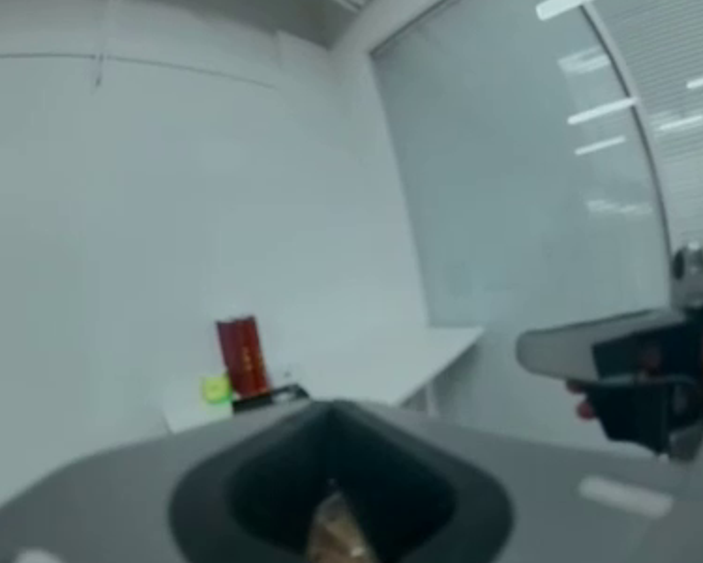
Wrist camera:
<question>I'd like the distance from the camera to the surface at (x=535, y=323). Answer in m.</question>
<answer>Looks like 1.094m.</answer>
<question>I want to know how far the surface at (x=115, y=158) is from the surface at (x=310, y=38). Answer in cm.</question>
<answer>Around 147.5cm.</answer>
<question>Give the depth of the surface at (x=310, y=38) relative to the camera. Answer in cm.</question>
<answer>I'd estimate 145.6cm.</answer>
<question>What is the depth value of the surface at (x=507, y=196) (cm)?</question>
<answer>Roughly 109.0cm.</answer>
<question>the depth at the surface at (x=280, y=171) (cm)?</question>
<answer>Roughly 123.0cm from the viewpoint.</answer>
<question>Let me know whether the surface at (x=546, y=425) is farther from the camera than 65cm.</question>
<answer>Yes.</answer>
